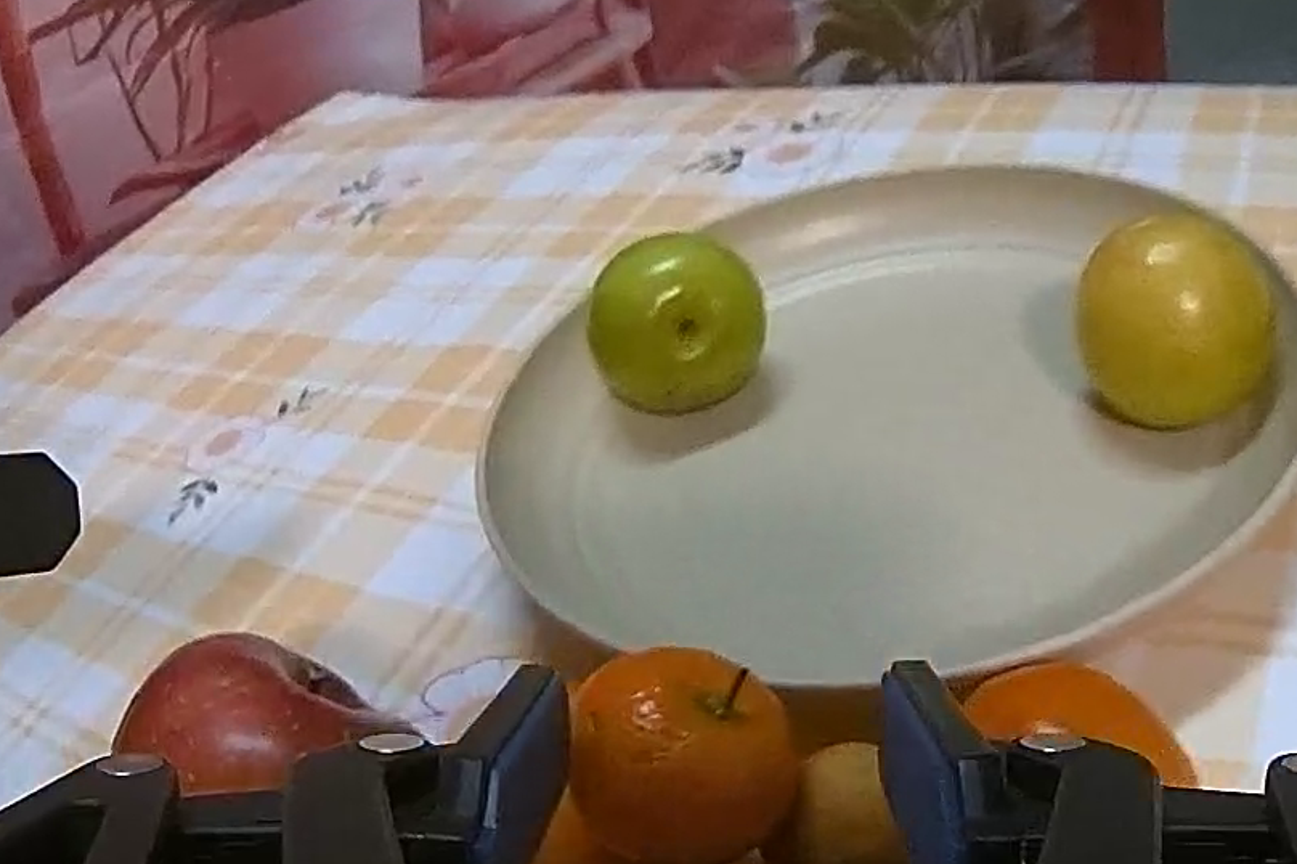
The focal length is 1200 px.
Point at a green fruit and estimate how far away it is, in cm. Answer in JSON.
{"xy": [676, 318], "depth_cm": 29.1}
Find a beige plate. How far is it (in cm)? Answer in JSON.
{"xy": [917, 477], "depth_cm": 27.1}
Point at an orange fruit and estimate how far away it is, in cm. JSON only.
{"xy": [684, 760], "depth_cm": 13.6}
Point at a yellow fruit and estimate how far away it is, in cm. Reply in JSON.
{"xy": [1175, 318], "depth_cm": 24.2}
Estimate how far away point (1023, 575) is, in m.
0.24
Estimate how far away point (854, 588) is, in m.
0.25
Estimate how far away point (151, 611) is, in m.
0.30
